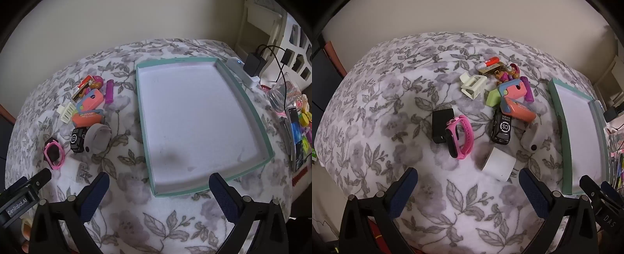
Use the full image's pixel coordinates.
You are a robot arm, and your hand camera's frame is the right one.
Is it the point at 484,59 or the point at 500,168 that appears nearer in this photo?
the point at 500,168

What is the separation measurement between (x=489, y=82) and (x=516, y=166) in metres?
0.19

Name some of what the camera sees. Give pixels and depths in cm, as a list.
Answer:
- black toy car (501, 125): 18.9 cm

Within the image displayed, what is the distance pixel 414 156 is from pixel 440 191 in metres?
0.07

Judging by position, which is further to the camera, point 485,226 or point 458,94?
point 458,94

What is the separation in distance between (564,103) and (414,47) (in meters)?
0.54

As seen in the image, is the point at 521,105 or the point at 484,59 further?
the point at 484,59

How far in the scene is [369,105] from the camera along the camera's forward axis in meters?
0.24

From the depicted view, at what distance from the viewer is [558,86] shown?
257 millimetres

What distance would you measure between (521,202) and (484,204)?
0.07 metres

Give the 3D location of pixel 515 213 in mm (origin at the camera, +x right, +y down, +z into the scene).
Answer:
(82, 134, 160)

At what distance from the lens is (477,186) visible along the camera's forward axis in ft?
0.59

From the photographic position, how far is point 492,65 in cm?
25.9

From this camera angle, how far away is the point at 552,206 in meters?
0.05

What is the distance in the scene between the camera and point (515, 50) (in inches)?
12.84

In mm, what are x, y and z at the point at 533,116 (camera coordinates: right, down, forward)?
(124, -34, 200)

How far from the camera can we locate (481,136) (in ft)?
0.69

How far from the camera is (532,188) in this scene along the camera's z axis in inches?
2.98
